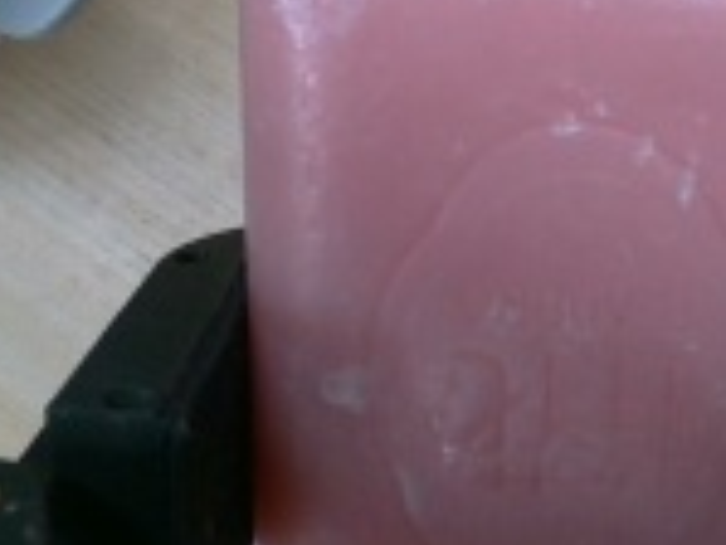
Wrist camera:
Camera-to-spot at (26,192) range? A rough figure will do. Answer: Depth: 17 centimetres.
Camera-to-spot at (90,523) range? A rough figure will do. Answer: Depth: 7 centimetres.
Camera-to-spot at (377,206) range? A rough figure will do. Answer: Depth: 8 centimetres.
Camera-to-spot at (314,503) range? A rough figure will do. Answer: Depth: 9 centimetres.
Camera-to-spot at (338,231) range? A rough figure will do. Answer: Depth: 8 centimetres.
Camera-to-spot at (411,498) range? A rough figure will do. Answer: Depth: 9 centimetres.
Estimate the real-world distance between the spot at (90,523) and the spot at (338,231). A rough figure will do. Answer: About 3 centimetres.
